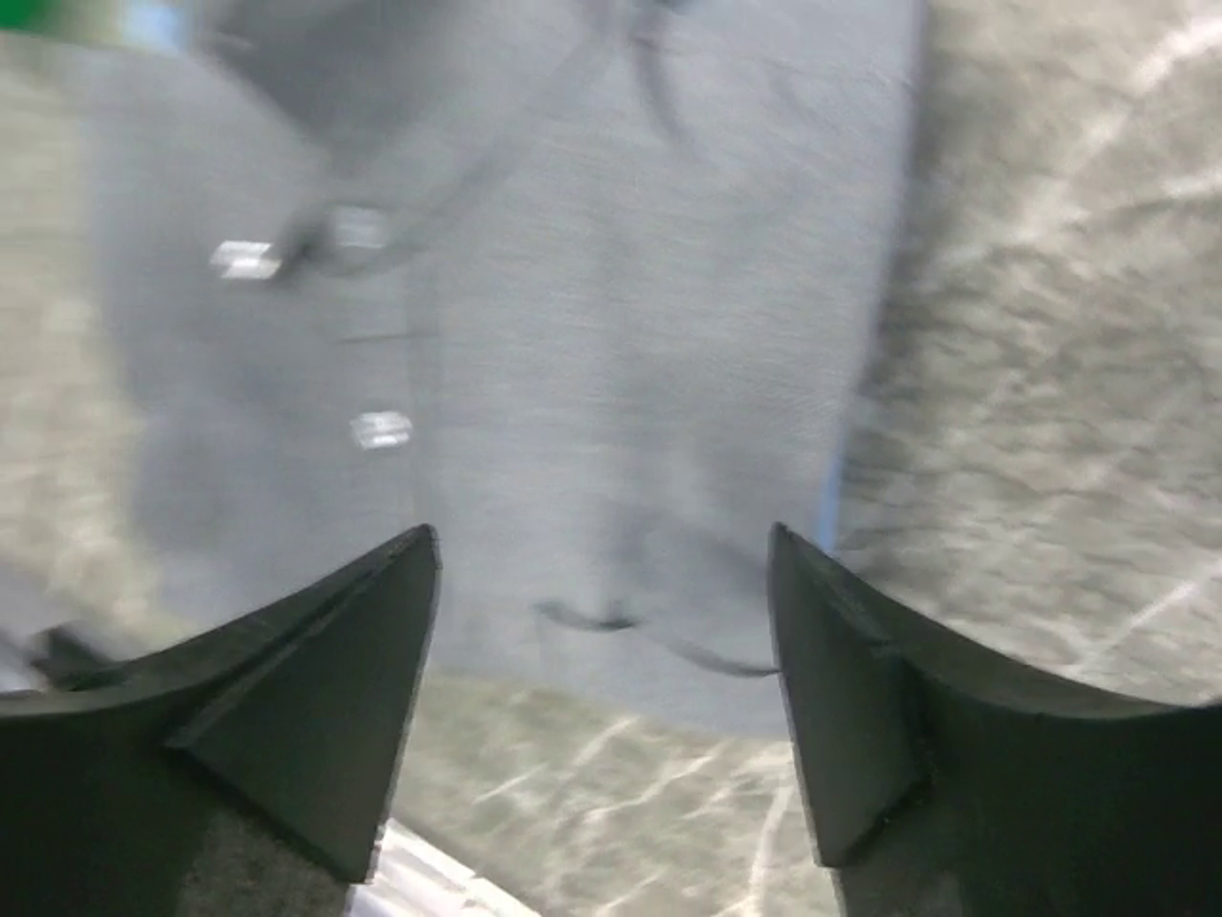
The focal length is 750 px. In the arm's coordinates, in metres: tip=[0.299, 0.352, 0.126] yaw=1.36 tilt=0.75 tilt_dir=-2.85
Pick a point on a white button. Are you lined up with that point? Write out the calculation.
White button: pixel (384, 428)
Spot straight below the gripper: (704, 473)
Error right in the picture ≈ -0.107 m
Error up in the picture ≈ 0.004 m
Picture right, in the arm's axes = (cos(yaw), sin(yaw)) = (cos(1.36), sin(1.36)) = (0.209, 0.978)
Picture up, in the arm's axes = (-sin(yaw), cos(yaw)) = (-0.978, 0.209)
Move = error right · picture right + error up · picture up = -0.107 · (0.209, 0.978) + 0.004 · (-0.978, 0.209) = (-0.026, -0.104) m
New position = tip + move = (0.299, 0.352) + (-0.026, -0.104) = (0.273, 0.248) m
Length of the move = √((-0.026)² + (-0.104)²) = 0.107 m
Lined up (within 0.02 m)? 0.107 ≥ 0.02, so no
